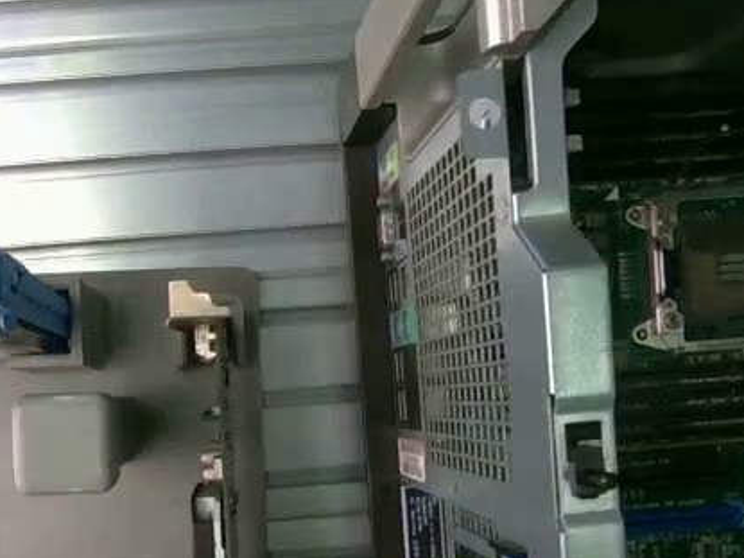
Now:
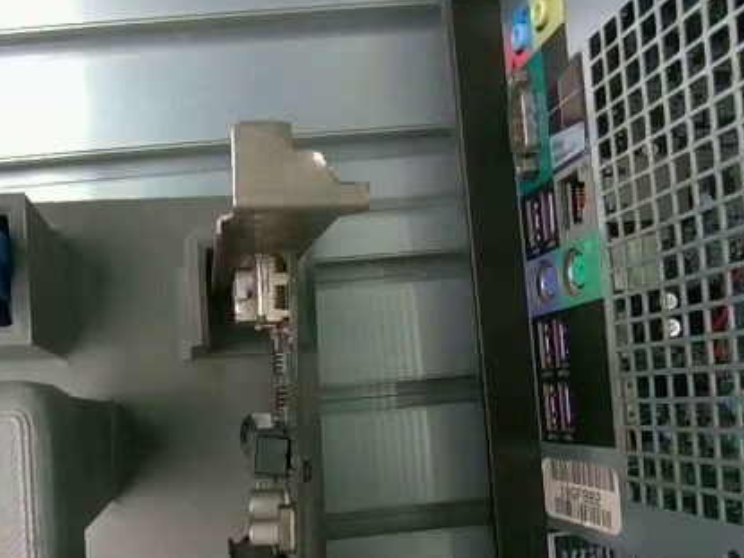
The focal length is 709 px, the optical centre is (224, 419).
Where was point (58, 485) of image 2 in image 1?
[108, 434]
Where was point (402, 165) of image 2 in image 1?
[319, 247]
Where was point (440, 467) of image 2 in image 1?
[339, 443]
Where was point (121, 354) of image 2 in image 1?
[134, 368]
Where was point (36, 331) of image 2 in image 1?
[85, 356]
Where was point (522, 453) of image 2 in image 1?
[385, 434]
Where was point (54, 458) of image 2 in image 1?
[107, 424]
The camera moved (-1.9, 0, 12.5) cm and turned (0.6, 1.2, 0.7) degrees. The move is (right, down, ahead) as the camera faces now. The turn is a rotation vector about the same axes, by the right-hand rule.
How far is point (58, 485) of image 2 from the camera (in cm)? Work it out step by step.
Same point in image 1: (108, 434)
Lens distortion: small
Without the rotation = (108, 434) rotated by (-0.6, -1.2, -0.7) degrees = (93, 443)
Shift in y = 443 - 485 = -42 px
Pixels from centre = 443 - 419 = 24 px
Depth = (focal length * move down - pixels from centre * move ahead) / shift = (709 * 0 - 24 * 12.5) / (-42) = (0 - 300) / (-42) = -300 / (-42) = 7.1 cm
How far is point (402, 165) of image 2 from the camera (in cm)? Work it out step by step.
Same point in image 1: (319, 247)
Lens distortion: small
Without the rotation = (319, 247) rotated by (-0.6, -1.2, -0.7) degrees = (302, 254)
Shift in x = 302 - 402 = -100 px
Pixels from centre = 302 - 224 = 78 px
Depth = (focal length * move right - pixels from centre * move ahead) / shift = (709 * (-1.9) - 78 * 12.5) / (-100) = (-1347.1 - 975) / (-100) = -2322.1 / (-100) = 23.2 cm
